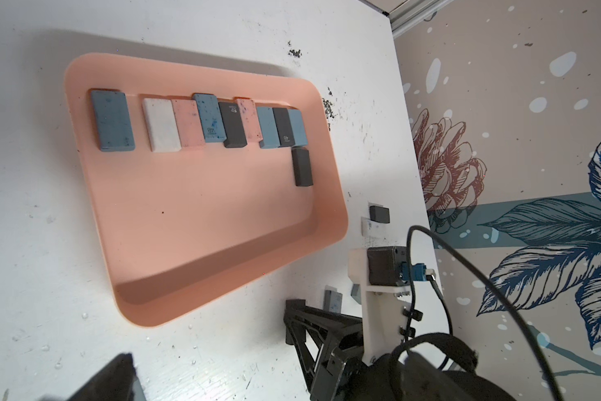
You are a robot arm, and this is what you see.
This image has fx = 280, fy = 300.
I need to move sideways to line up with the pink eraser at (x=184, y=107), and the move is 0.08m to the left.
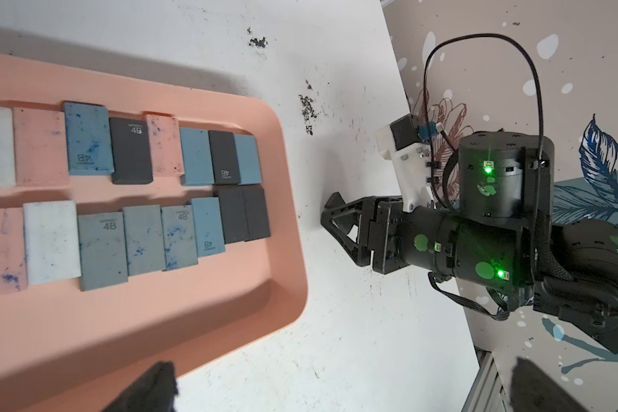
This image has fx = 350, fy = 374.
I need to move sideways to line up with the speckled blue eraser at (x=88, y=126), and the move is 0.17m to the left.
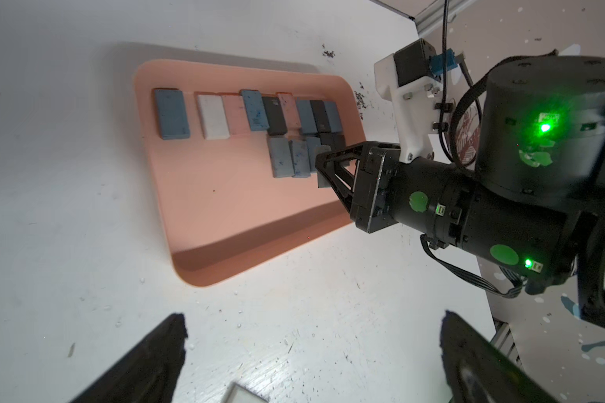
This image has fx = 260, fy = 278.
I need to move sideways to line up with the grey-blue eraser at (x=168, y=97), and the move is 0.14m to the left.
